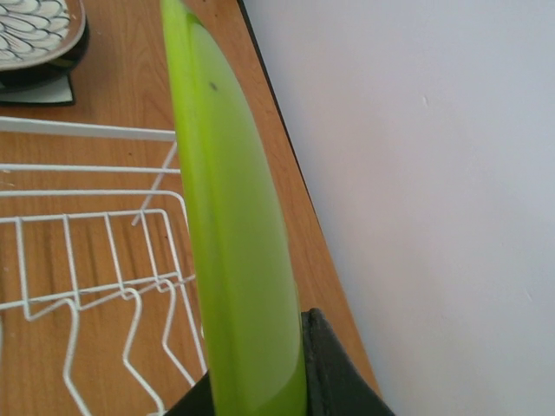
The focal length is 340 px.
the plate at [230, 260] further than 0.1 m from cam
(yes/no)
No
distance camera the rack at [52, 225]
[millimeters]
Approx. 275 mm
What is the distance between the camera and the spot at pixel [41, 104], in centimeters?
Approx. 29.4 cm
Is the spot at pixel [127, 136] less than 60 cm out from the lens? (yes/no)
Yes
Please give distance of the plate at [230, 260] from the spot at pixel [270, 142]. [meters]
Approx. 0.448 m
